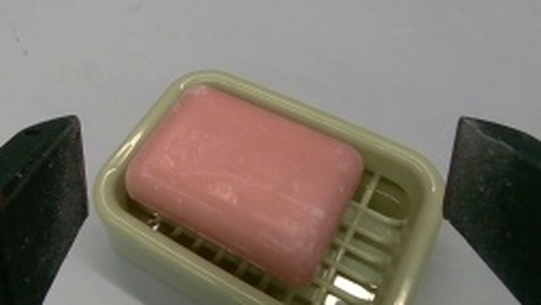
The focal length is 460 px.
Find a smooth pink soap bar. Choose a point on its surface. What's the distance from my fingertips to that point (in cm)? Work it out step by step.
Where the fingertips would meet: pixel (263, 152), depth ~ 11.2 cm
Smooth pink soap bar: pixel (239, 173), depth ~ 16.4 cm
Ahead = object depth - fingertip depth = 16.4 - 11.2 = 5.2 cm
Right of the fingertips ~ -0.4 cm
Down from the fingertips ~ 1.1 cm
Total distance = sqrt(ahead**2 + right**2 + down**2) = sqrt(5.2**2 + (-0.4)**2 + 1.1**2) = 5.3 cm
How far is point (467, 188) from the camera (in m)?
0.093
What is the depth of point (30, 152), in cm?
7.9
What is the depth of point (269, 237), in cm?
15.3
